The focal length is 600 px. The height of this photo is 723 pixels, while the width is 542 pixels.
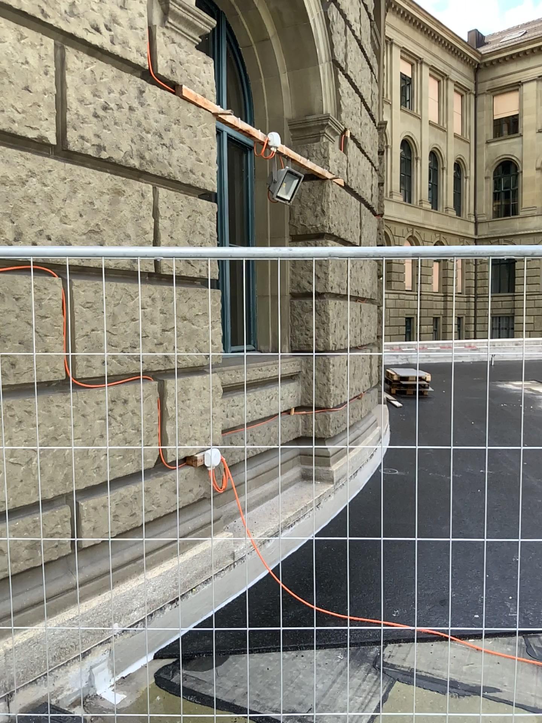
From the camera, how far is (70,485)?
2.65m

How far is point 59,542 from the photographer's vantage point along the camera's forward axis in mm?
2631

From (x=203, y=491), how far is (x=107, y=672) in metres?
1.06

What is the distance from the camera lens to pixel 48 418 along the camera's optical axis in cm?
260

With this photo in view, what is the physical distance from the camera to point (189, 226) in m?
3.40

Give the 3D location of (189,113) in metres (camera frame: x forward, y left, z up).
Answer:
(3.35, 0.46, 1.37)

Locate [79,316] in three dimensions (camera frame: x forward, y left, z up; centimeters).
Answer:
(266, 85, 19)

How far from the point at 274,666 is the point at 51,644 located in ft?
4.54

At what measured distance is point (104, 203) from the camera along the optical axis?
282 cm

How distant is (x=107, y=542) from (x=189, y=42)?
9.06 feet

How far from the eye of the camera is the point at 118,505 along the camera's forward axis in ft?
9.80

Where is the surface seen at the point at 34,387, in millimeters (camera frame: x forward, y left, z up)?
(2279, 900, -104)

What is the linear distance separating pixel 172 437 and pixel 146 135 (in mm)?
1536

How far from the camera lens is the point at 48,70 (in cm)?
257

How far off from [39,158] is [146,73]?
33.9 inches

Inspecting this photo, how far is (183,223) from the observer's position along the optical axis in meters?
3.35

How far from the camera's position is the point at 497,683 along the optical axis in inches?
112
